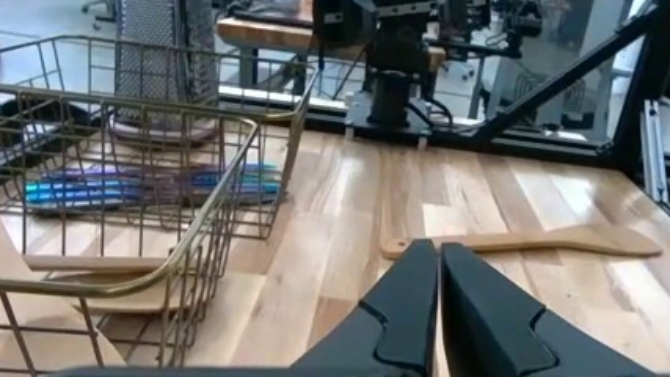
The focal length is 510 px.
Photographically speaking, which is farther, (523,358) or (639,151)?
(639,151)

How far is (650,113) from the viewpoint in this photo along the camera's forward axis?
0.76m

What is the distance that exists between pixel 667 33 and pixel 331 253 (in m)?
0.65

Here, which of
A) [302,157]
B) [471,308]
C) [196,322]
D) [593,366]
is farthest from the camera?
[302,157]

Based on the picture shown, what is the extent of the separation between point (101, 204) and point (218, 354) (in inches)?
9.42

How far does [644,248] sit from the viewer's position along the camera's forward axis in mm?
556

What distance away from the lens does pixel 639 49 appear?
31.04 inches

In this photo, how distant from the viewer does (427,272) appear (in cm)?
8.7

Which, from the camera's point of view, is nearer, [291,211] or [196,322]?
[196,322]

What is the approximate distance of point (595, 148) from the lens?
33.12 inches

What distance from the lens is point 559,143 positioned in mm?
845

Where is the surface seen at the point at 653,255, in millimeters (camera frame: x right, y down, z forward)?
(373, 79, 555)

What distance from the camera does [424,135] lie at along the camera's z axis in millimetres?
808

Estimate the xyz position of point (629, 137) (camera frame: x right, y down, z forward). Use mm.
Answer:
(495, -86, 799)

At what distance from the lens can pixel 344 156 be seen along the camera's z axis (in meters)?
0.74

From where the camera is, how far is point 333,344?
0.208 feet

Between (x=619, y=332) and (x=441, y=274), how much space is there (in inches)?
16.67

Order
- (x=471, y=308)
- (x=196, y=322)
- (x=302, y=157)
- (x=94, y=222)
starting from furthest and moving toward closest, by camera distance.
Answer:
(x=302, y=157)
(x=94, y=222)
(x=196, y=322)
(x=471, y=308)

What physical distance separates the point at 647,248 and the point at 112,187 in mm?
601

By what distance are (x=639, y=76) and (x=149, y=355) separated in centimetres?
80.1

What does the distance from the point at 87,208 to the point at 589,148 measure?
762mm

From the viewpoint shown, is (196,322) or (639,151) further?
(639,151)

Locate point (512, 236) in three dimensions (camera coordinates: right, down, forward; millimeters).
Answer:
(198, 54, 549)
